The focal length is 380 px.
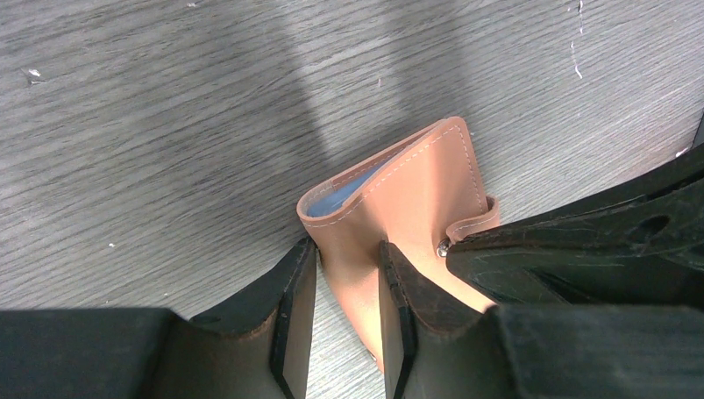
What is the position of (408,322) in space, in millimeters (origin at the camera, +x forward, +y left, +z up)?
(73, -11, -24)

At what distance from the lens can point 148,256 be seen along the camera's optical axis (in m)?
0.128

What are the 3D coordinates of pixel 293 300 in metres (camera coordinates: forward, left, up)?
(0.087, 0.014, -0.023)

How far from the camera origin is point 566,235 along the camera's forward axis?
108 mm

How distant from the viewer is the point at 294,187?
0.465ft

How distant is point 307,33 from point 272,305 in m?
0.088

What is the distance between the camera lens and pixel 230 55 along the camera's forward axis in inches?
4.60

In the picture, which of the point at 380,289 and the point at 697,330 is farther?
the point at 380,289

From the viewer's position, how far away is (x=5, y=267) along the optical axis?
0.364ft

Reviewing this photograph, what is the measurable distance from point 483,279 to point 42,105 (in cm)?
15.2

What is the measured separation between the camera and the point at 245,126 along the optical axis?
0.126m

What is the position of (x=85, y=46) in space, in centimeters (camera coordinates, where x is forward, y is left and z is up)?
(10.1, 7.2, 4.1)

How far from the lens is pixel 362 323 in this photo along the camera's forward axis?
6.55 inches

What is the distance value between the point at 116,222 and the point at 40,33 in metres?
0.055

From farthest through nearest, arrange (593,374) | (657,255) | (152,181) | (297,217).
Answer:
(297,217)
(152,181)
(657,255)
(593,374)

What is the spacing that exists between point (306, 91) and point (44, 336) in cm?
11.1

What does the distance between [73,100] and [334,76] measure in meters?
0.078

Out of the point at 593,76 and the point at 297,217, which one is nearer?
the point at 297,217

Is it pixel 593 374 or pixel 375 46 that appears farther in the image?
pixel 375 46

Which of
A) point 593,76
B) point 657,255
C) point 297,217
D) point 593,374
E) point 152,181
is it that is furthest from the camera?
point 593,76

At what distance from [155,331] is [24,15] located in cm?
10.6

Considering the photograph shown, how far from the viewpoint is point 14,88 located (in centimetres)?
9.8

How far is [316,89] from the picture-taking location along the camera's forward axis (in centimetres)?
13.2
